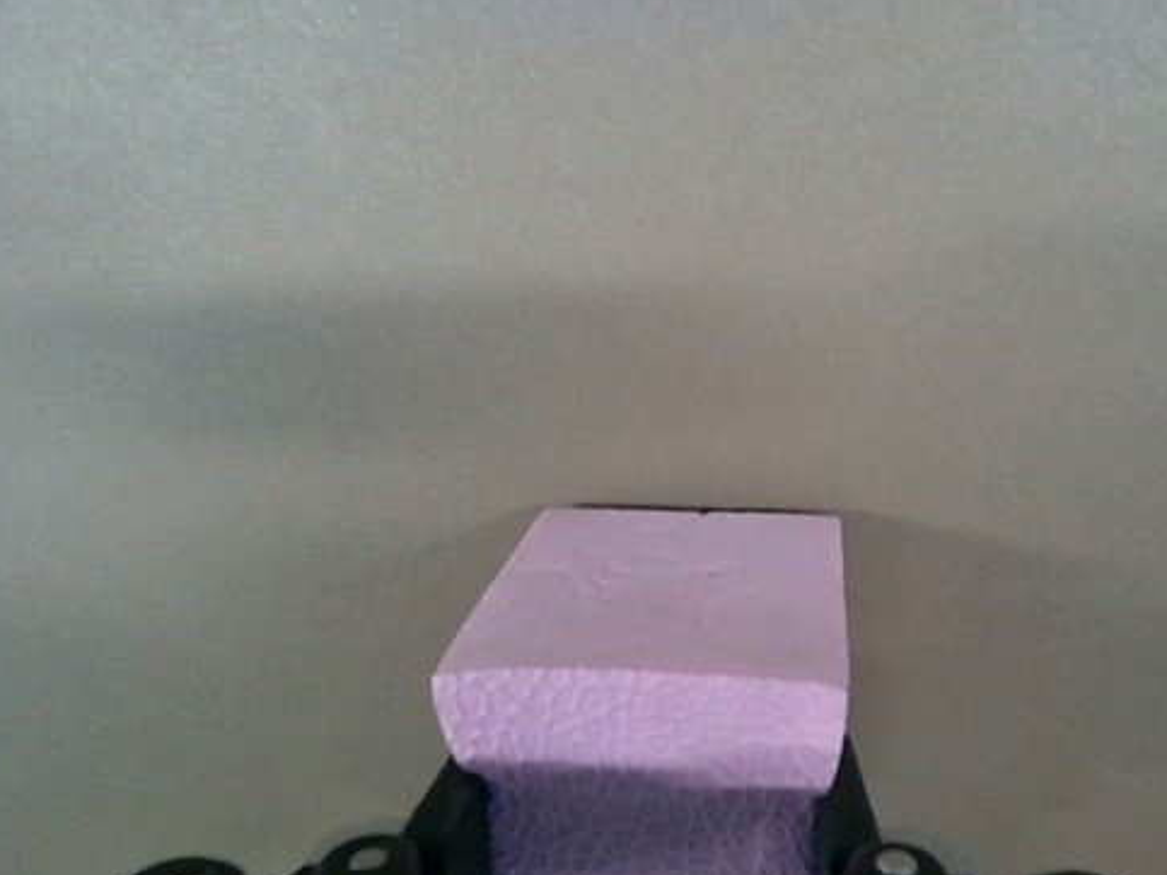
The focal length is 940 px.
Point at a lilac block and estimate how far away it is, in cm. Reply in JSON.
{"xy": [641, 685], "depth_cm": 13.2}
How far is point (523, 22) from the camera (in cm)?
16.6
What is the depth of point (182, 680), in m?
0.217
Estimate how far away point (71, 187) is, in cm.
18.3
